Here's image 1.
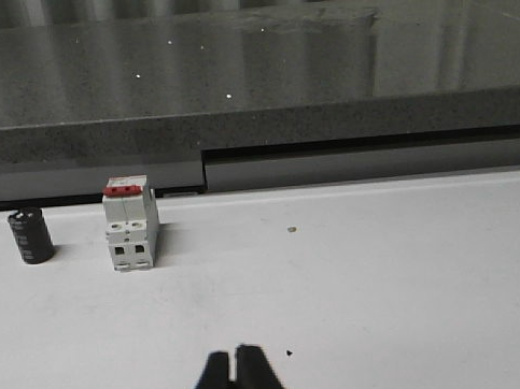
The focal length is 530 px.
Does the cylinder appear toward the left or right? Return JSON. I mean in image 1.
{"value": "left"}

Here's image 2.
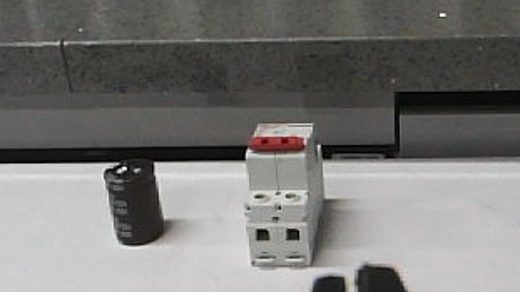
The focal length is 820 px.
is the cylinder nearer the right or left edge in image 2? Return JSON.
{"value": "left"}

